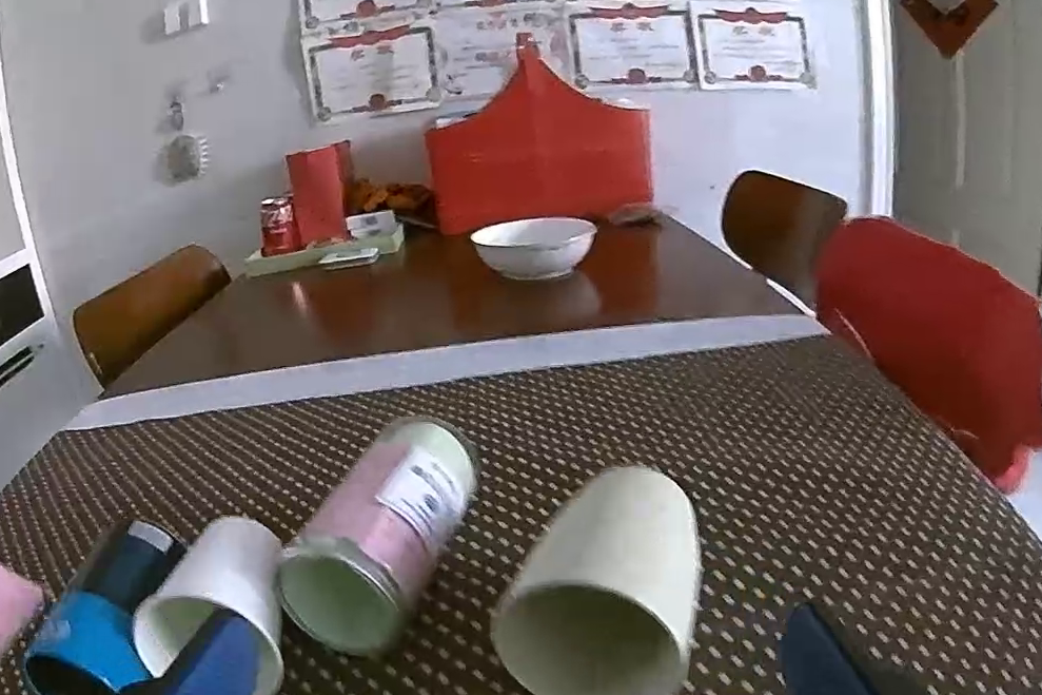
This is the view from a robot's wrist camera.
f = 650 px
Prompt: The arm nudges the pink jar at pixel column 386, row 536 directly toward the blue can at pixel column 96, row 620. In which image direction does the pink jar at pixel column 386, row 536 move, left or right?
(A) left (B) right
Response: A

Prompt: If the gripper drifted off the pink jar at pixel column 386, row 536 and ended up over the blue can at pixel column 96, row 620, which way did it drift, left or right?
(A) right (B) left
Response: B

